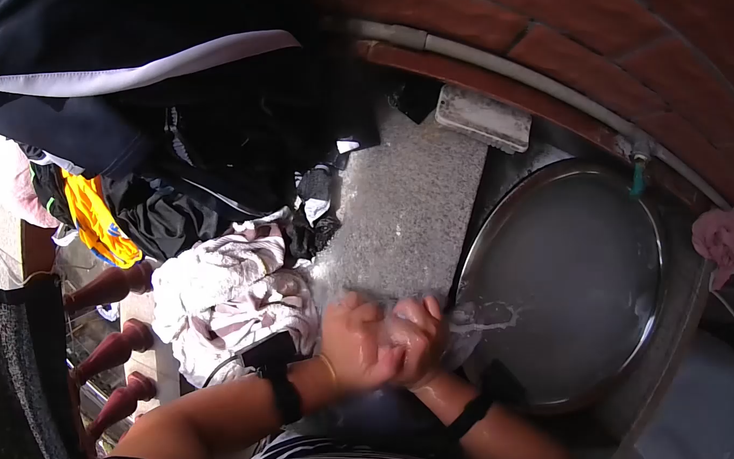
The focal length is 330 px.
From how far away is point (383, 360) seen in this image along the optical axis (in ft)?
1.154

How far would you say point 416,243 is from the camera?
1.500 feet

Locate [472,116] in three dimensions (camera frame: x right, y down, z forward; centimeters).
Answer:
(14.6, -15.7, 42.4)

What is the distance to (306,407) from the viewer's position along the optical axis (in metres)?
0.349

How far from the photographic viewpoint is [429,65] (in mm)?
360

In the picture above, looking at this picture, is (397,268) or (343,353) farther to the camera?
(397,268)

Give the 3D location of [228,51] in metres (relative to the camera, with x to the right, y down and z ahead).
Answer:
(-0.096, -0.129, 0.197)

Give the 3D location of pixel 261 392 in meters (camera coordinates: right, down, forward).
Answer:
(-0.112, 0.174, 0.312)

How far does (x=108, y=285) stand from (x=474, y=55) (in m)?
1.037

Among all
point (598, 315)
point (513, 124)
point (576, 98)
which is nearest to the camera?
point (576, 98)

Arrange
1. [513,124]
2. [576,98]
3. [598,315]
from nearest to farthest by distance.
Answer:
[576,98], [513,124], [598,315]

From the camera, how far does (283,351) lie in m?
0.345

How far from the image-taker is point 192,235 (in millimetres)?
354

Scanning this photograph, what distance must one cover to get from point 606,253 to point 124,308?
1.418m

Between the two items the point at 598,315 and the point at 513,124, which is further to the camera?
the point at 598,315

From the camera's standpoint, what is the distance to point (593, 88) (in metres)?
0.313

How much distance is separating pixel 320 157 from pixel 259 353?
0.874 feet

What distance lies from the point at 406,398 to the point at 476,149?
0.360 m

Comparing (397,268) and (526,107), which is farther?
(397,268)

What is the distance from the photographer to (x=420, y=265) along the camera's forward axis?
1.499 ft

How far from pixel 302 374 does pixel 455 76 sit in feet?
1.306

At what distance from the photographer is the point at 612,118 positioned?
0.340 meters

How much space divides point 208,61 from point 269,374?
31.5 centimetres
